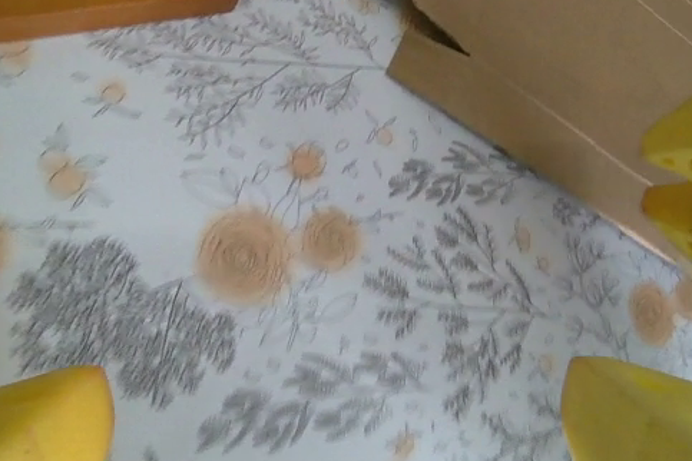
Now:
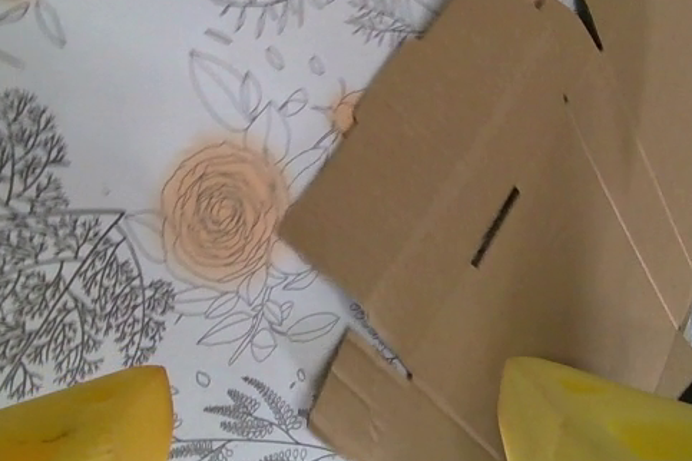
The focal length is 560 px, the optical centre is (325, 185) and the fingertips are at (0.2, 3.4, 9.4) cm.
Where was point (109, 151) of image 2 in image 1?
[159, 248]
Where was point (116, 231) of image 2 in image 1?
[182, 292]
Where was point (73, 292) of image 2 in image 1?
[171, 337]
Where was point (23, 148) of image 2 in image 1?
[113, 266]
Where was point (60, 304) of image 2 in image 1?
[166, 347]
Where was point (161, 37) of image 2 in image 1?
[161, 174]
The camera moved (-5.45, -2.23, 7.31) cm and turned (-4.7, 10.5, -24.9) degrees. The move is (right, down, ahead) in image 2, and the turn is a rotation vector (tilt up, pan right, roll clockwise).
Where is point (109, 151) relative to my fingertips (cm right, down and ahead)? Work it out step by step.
Same point in image 1: (159, 248)
Lens distortion: small
Without the rotation = (159, 248) rotated by (4.7, -10.5, 24.9) degrees = (41, 102)
Parallax in x = 41 - 109 = -68 px
Pixels from centre = 41 - 325 = -284 px
Depth = (focal length * move right - pixels from centre * move ahead) / parallax = (560 * (-5.45) - (-284) * 7.31) / (-68) = (-3052 - (-2076.04)) / (-68) = -975.96 / (-68) = 14.4 cm
Right of the camera = (x - centre x) * depth / focal length = (109 - 325) * 14.4 / 560 = -5.6 cm
Down from the camera = (y - centre y) * depth / focal length = (151 - 185) * 14.4 / 560 = -0.9 cm
Offset = (right, down, depth) - fingertips = (-5.6, -0.9, 14.4) - (0.2, 3.4, 9.4) = (-5.8, -4.3, 5.0) cm
Is that point where the fingertips would close? no
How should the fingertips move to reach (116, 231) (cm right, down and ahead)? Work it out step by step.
Same point in image 1: (182, 292)
Lens distortion: small
Without the rotation = (182, 292) rotated by (4.7, -10.5, 24.9) degrees = (46, 155)
Parallax in y = 155 - 231 = -76 px
Pixels from centre = 155 - 185 = -30 px
Depth = (focal length * move down - pixels from centre * move ahead) / parallax = (560 * (-2.23) - (-30) * 7.31) / (-76) = (-1248.8 - (-219.3)) / (-76) = -1029.5 / (-76) = 13.5 cm
Right of the camera = (x - centre x) * depth / focal length = (116 - 325) * 13.5 / 560 = -5.0 cm
Down from the camera = (y - centre y) * depth / focal length = (231 - 185) * 13.5 / 560 = 1.1 cm
Offset = (right, down, depth) - fingertips = (-5.0, 1.1, 13.5) - (0.2, 3.4, 9.4) = (-5.2, -2.3, 4.1) cm
Is that point where the fingertips would close? no
